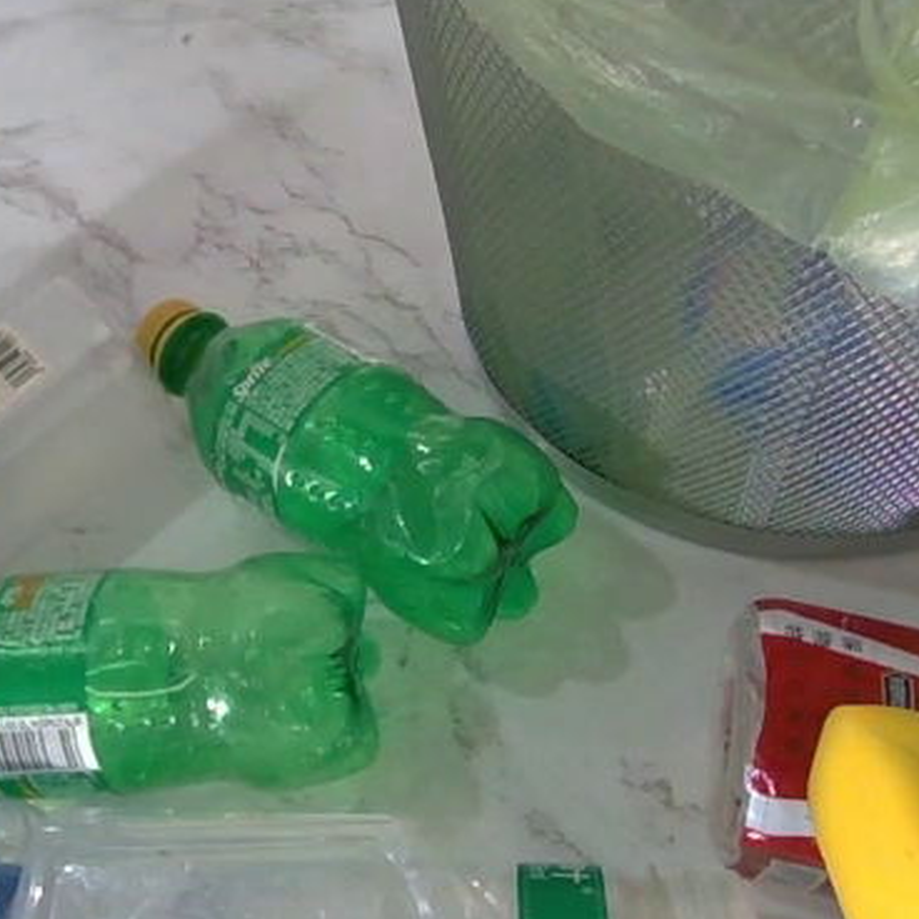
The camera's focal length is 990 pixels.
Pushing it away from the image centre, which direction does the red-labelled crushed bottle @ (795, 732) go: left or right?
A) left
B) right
B)

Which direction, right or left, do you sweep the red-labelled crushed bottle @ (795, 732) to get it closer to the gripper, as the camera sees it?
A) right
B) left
B)

